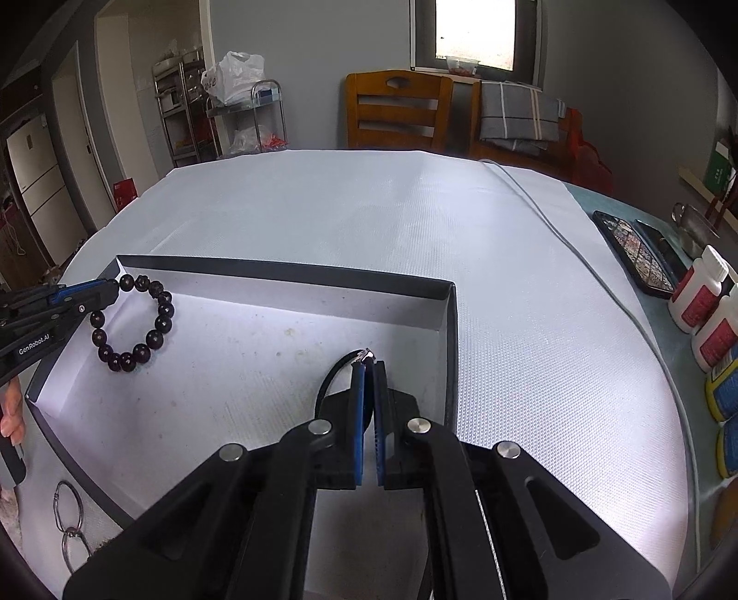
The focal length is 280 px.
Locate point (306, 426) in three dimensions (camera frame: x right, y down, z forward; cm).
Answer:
(-1.7, 3.6, 7.7)

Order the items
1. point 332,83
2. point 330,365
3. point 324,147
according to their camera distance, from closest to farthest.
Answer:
point 330,365 → point 332,83 → point 324,147

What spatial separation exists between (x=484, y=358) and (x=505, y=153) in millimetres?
965

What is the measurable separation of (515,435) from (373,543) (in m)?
0.093

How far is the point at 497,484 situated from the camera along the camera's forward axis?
0.058 m

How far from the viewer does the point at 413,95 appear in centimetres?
84.2

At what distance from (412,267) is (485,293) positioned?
0.202 ft

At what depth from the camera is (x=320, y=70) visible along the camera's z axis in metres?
0.858

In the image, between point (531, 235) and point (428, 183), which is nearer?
point (531, 235)

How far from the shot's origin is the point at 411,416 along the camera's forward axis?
8.7 cm

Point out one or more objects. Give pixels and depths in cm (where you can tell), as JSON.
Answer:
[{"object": "box", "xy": [286, 273], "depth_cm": 16.9}, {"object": "white-covered desk", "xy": [369, 208], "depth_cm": 29.2}, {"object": "black cord", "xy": [329, 376]}]

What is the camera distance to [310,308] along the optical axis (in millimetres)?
185

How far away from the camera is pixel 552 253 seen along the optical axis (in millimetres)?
236

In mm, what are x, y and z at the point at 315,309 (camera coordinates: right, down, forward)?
(-33, 4, 185)

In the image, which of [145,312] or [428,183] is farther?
[428,183]

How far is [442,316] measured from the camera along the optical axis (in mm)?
167

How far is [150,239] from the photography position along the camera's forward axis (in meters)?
0.285

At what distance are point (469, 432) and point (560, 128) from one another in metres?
1.069
